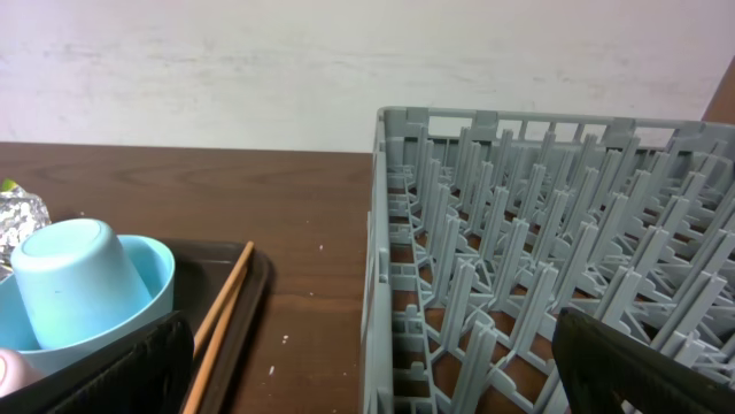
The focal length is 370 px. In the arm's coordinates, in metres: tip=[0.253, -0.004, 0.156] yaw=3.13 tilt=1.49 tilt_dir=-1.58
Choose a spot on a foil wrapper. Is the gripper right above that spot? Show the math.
Foil wrapper: pixel (24, 212)
Where the gripper would land: below the picture
Offset right in the picture ≈ -0.327 m
Offset up in the picture ≈ 0.237 m
Picture right, in the arm's axes = (cos(yaw), sin(yaw)) = (cos(3.13), sin(3.13)) = (-1.000, 0.012)
Picture up, in the arm's axes = (-sin(yaw), cos(yaw)) = (-0.012, -1.000)
Move = offset right * picture right + offset up * picture up = -0.327 * (-1.000, 0.012) + 0.237 * (-0.012, -1.000) = (0.324, -0.241) m
Target = tip + move = (0.253, -0.004) + (0.324, -0.241) = (0.577, -0.245) m
Length of the move = sqrt(0.324^2 + (-0.241)^2) = 0.404 m
Lined up (within 0.02 m)? 0.404 >= 0.02, so no
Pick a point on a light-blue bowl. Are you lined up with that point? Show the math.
Light-blue bowl: pixel (149, 253)
Where the gripper would land: below the picture
Offset right in the picture ≈ -0.180 m
Offset up in the picture ≈ 0.184 m
Picture right, in the arm's axes = (cos(yaw), sin(yaw)) = (cos(3.13), sin(3.13)) = (-1.000, 0.012)
Picture up, in the arm's axes = (-sin(yaw), cos(yaw)) = (-0.012, -1.000)
Move = offset right * picture right + offset up * picture up = -0.180 * (-1.000, 0.012) + 0.184 * (-0.012, -1.000) = (0.178, -0.186) m
Target = tip + move = (0.253, -0.004) + (0.178, -0.186) = (0.431, -0.190) m
Length of the move = sqrt(0.178^2 + (-0.186)^2) = 0.257 m
Lined up (within 0.02 m)? 0.257 >= 0.02, so no
